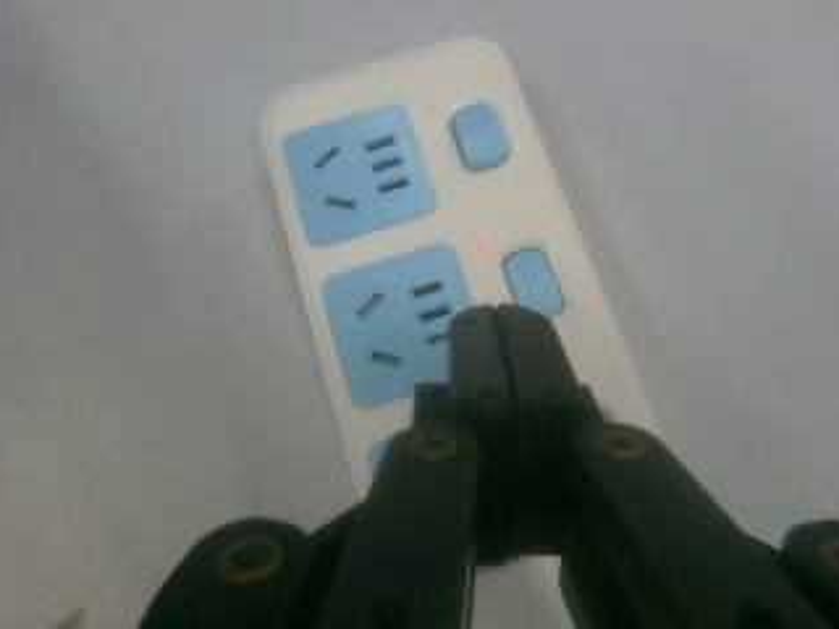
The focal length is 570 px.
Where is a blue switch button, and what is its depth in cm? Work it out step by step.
Position in the image: (475, 124)
Edge pixels: (456, 144), (501, 130)
Size in the image = √((501 - 456)² + (144 - 130)²) = 47 px
Physical size ≈ 1.3 cm
Depth = focal length × physical size / size in the image = 570 × 1.3 / 47 = 15.8 cm
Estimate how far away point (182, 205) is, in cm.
18.0
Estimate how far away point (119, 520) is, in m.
0.159
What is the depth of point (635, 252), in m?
0.174
